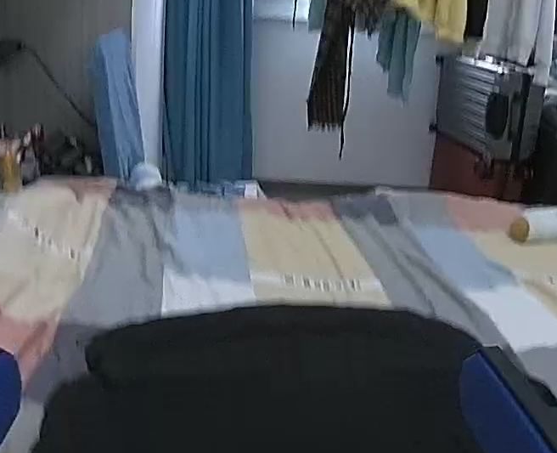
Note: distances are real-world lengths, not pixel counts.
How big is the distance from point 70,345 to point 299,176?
6.893ft

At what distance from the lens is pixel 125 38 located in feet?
4.68

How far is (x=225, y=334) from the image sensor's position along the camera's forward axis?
58.0 centimetres

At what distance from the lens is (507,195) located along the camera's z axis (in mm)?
2211

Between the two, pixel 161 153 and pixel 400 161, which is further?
pixel 400 161

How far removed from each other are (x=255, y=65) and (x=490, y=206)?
1.49 metres

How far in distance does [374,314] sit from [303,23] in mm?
2022

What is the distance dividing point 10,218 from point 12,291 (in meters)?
0.17

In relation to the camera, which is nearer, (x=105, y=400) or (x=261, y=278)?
(x=105, y=400)

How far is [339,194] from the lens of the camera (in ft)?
9.05

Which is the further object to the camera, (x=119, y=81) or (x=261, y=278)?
(x=119, y=81)

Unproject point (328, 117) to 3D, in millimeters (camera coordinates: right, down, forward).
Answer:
(172, -368, 1745)

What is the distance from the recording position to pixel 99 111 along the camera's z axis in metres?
1.22

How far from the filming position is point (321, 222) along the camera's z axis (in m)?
1.14

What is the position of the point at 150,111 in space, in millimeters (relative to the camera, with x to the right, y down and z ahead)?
(-509, -458, 2007)

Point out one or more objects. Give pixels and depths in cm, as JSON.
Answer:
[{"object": "black garment", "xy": [269, 446], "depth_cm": 43.8}, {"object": "bed", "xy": [313, 252], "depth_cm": 102.6}]

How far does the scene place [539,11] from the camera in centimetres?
146.3

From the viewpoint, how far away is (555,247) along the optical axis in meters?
1.11
